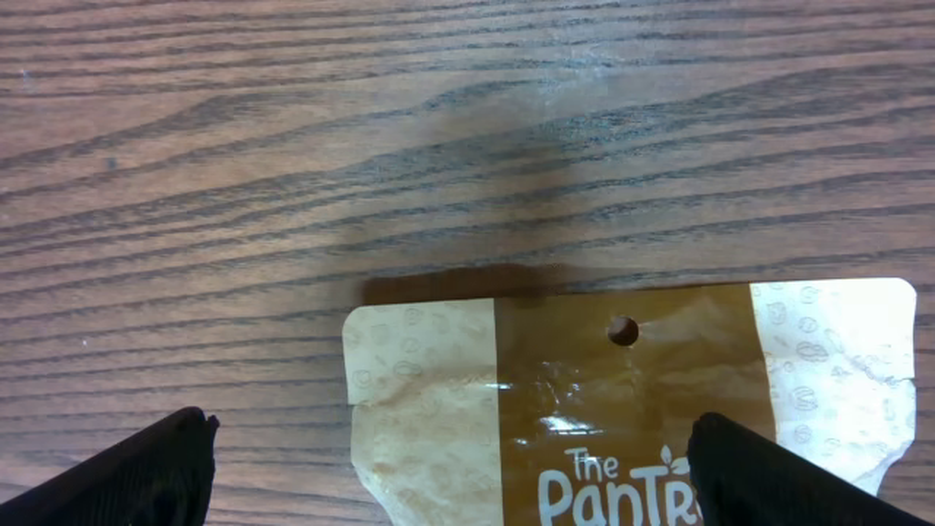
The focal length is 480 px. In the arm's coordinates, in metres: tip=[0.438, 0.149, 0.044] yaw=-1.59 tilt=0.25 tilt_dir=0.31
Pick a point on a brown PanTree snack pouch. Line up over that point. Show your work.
Brown PanTree snack pouch: at (523, 417)
Where the gripper would land: (472, 371)
Gap right in the picture ≈ 0.013 m
Gap up in the picture ≈ -0.010 m
Picture right, in the arm's axes = (cos(yaw), sin(yaw)) = (cos(-1.59), sin(-1.59)) = (-0.019, -1.000)
Picture up, in the arm's axes = (-sin(yaw), cos(yaw)) = (1.000, -0.019)
Move = gap right × picture right + gap up × picture up = 0.013 × (-0.019, -1.000) + (-0.010) × (1.000, -0.019) = (-0.010, -0.013) m
Goal = tip + move = (0.438, 0.149) + (-0.010, -0.013) = (0.428, 0.136) m
Length of the move = √((-0.010)² + (-0.013)²) = 0.016 m
Lined up before moving (within 0.02 m)? 0.016 < 0.02, so yes
